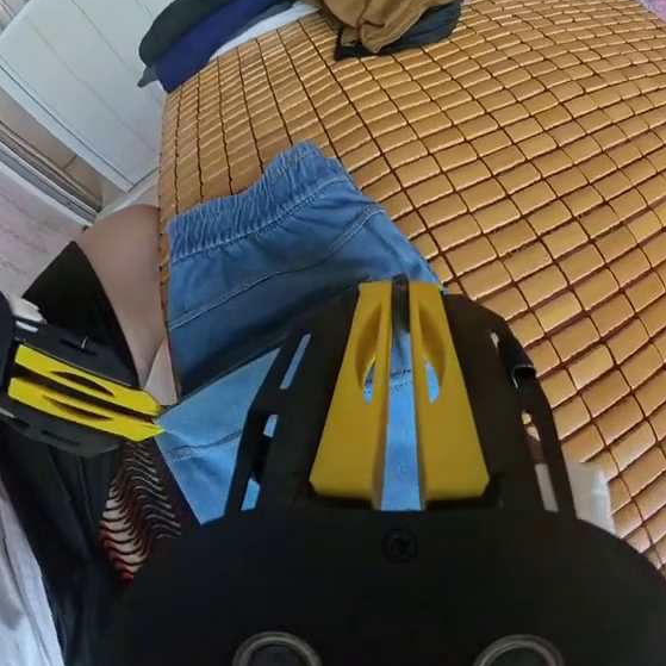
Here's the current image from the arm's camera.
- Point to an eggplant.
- Not found
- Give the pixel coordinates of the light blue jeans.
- <277, 260>
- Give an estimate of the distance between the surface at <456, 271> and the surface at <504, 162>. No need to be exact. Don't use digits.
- One hundred thirty-two millimetres
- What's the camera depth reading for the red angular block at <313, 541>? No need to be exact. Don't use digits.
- Not in view
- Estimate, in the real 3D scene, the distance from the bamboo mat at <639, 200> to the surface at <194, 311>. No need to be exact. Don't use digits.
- Four hundred fifty-two millimetres
